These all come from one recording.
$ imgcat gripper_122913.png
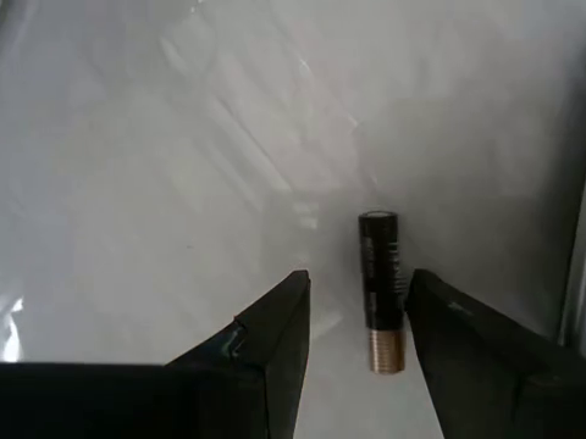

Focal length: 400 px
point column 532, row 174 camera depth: 0.090 m.
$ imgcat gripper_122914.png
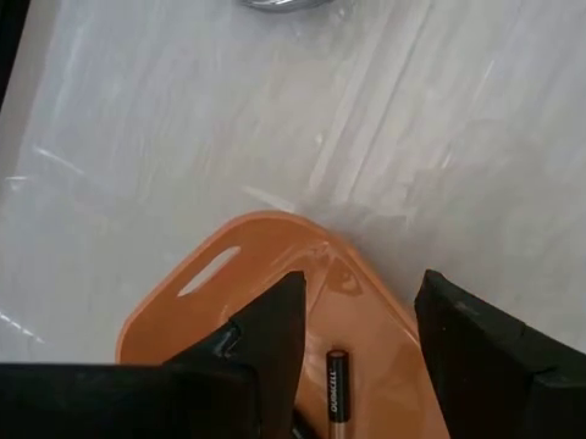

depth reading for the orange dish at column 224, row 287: 0.178 m.
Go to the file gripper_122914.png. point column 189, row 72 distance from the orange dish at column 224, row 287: 0.110 m.
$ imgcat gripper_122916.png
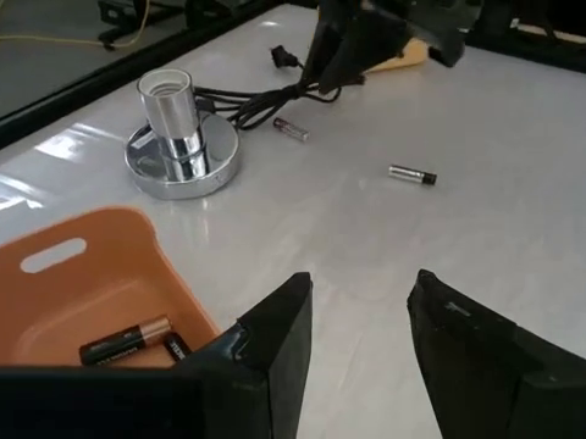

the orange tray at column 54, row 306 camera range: 0.245 m.
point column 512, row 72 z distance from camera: 0.531 m.
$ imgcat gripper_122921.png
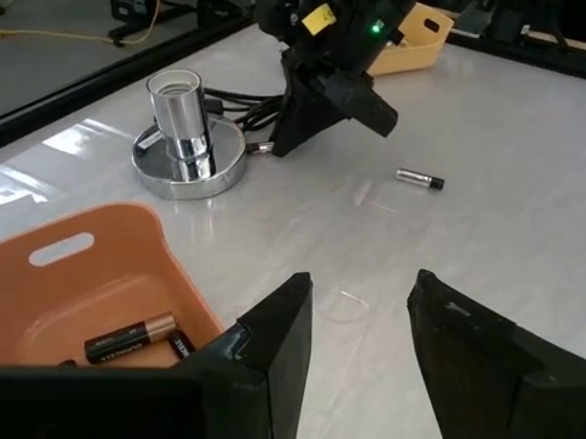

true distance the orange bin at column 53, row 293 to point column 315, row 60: 0.249 m.
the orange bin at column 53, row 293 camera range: 0.243 m.
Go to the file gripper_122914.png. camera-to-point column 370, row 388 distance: 0.173 m.
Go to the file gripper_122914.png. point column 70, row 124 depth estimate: 0.233 m.
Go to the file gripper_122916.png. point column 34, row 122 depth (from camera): 0.405 m.
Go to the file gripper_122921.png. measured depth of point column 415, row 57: 0.510 m.
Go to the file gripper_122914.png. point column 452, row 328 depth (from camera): 0.074 m.
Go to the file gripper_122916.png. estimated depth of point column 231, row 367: 0.059 m.
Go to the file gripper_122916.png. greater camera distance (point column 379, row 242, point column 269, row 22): Point column 269, row 22.
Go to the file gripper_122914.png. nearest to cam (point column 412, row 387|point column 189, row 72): Point column 412, row 387.
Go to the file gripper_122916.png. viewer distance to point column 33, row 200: 0.327 m.
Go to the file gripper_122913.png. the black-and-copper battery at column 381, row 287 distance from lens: 0.100 m.
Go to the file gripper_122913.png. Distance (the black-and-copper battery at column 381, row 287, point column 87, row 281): 0.098 m.
